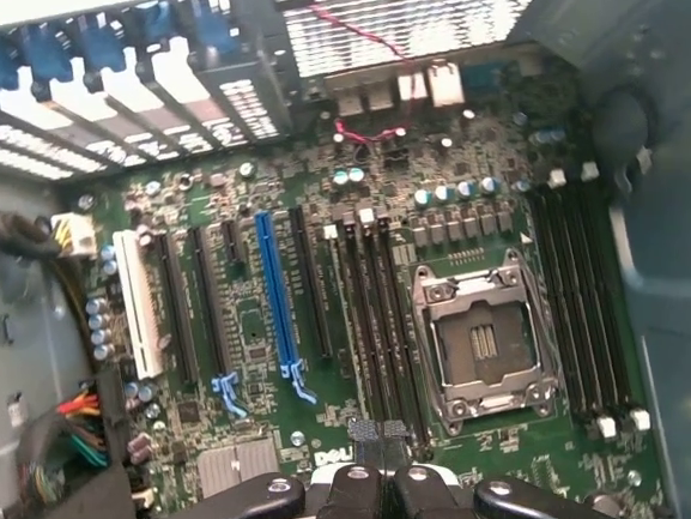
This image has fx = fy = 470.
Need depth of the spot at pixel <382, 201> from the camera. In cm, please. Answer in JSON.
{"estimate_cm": 29.1}
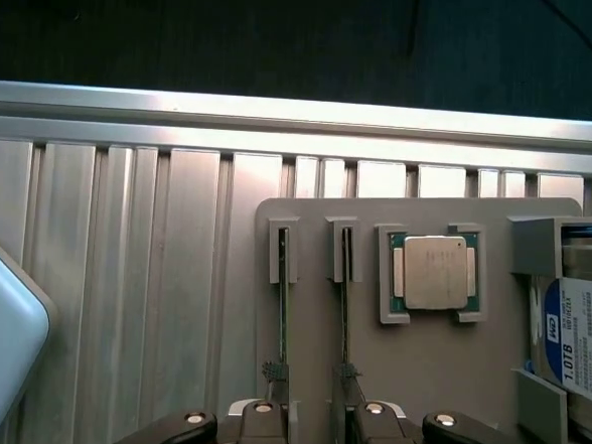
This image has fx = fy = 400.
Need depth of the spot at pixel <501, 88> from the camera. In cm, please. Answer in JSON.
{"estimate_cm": 116.2}
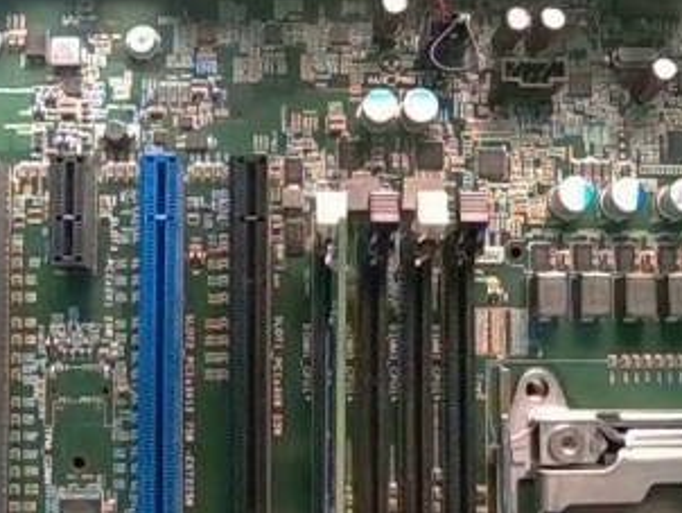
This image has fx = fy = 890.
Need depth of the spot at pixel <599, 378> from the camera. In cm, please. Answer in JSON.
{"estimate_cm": 21.5}
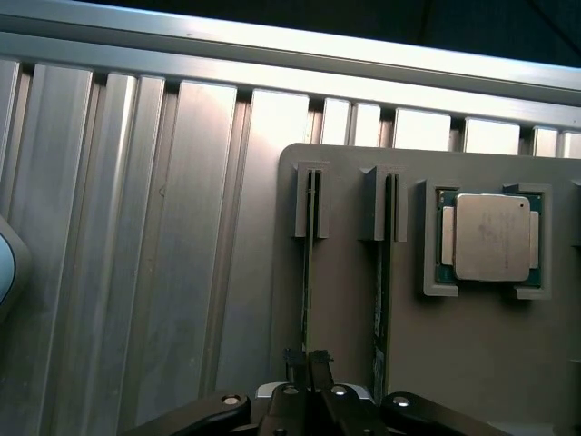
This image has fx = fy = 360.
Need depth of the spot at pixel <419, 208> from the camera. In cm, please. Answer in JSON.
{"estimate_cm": 18.1}
